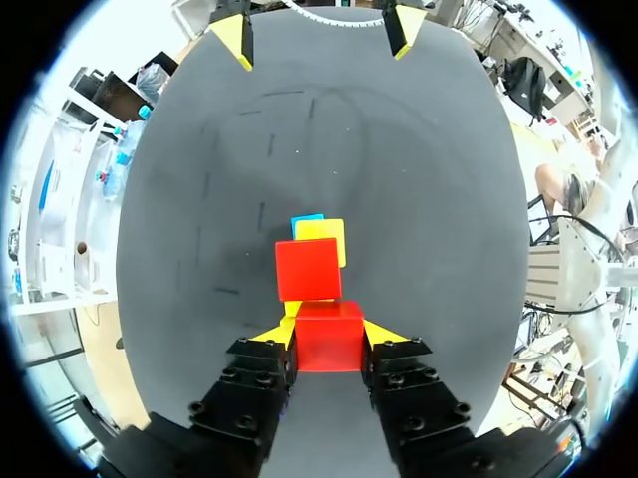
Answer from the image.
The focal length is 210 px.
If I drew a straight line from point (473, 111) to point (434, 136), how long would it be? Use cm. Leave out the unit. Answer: 11.9
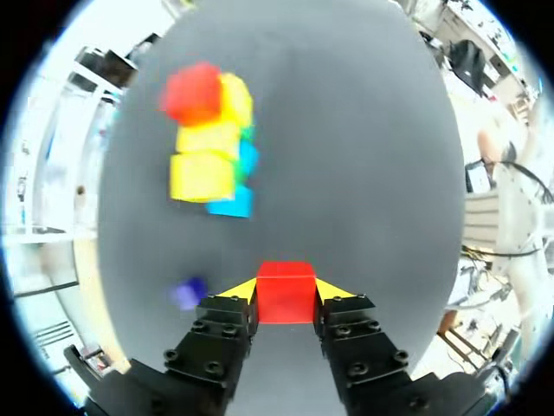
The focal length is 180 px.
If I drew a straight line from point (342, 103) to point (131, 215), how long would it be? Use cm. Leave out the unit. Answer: 35.4
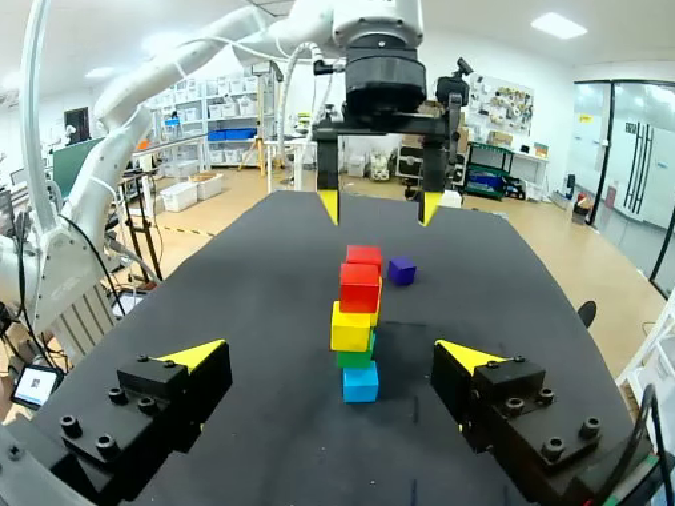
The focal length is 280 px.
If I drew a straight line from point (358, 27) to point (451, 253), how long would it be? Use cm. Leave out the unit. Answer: 42.1
